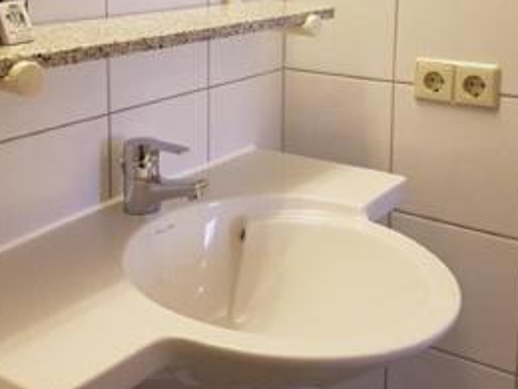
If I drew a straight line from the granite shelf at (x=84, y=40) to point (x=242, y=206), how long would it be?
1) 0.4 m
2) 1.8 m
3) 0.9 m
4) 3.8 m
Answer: 1
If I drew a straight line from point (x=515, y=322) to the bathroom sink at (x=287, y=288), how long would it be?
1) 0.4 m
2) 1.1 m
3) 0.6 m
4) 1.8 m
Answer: 1
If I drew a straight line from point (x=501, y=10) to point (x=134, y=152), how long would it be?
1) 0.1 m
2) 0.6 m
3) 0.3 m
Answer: 2
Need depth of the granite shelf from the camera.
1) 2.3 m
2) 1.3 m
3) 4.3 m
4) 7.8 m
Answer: 2
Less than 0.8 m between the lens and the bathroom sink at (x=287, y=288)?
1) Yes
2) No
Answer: 2
